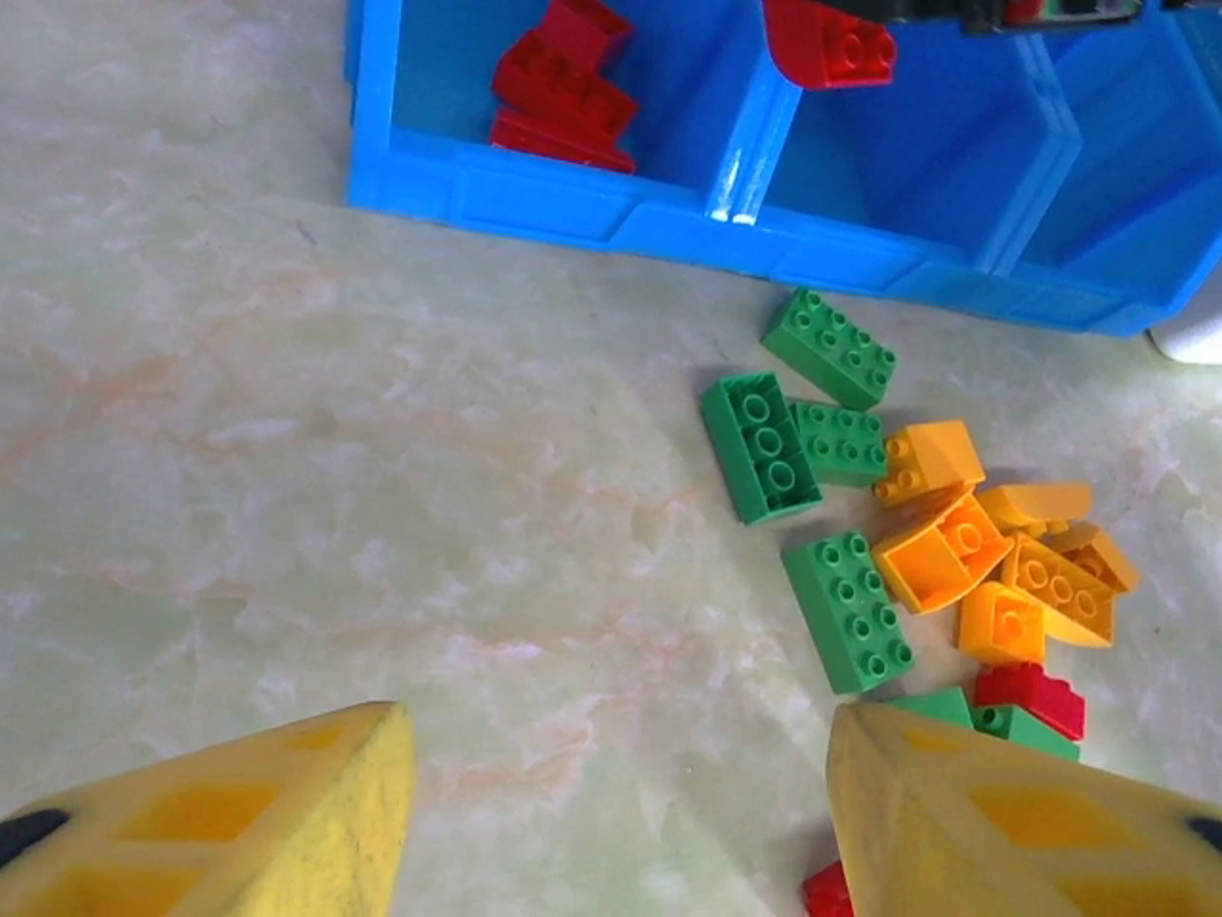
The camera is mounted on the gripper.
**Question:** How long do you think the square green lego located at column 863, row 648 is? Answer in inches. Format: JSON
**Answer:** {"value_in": 2.4}

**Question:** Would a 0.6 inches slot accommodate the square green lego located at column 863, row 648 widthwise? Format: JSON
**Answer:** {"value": false}

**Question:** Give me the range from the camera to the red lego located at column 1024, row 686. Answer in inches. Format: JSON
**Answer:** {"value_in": 12.8}

